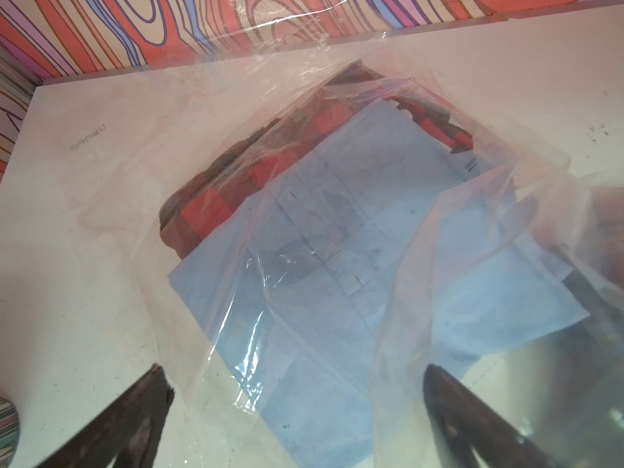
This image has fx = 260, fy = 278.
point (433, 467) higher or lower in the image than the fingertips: lower
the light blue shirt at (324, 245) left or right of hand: right
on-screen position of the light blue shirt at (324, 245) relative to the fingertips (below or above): above
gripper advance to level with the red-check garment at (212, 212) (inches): 6.8
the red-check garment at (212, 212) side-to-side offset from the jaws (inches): 3.0 left
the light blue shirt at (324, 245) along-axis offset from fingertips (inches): 5.4
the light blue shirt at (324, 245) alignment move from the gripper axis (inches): 1.1 right, 1.0 down
